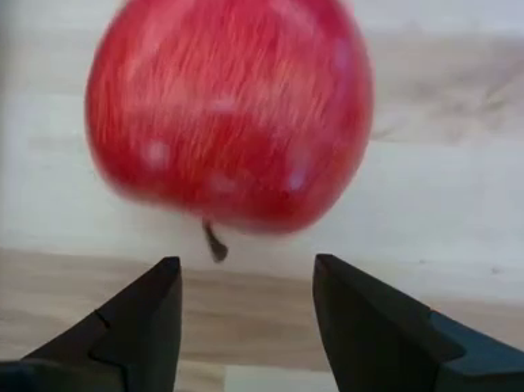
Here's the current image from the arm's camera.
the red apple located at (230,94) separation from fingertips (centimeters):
4.4
